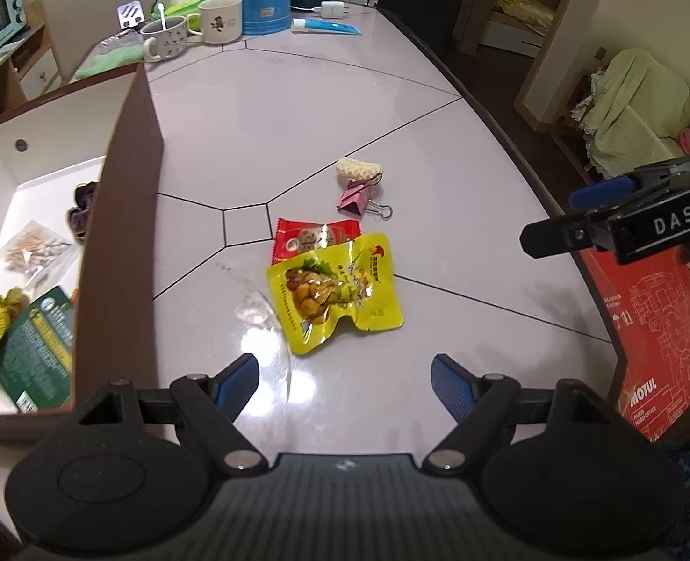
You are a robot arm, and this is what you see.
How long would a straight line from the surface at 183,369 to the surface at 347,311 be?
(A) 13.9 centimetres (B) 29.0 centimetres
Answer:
(A) 13.9 centimetres
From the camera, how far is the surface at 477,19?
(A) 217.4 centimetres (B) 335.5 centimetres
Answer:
(A) 217.4 centimetres
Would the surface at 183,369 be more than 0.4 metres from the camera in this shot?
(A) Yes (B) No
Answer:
(B) No
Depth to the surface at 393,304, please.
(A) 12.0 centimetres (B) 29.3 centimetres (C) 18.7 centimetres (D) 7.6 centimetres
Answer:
(B) 29.3 centimetres
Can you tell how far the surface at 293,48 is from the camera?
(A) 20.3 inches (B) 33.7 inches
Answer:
(A) 20.3 inches
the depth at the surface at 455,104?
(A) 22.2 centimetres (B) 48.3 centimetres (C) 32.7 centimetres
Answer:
(B) 48.3 centimetres
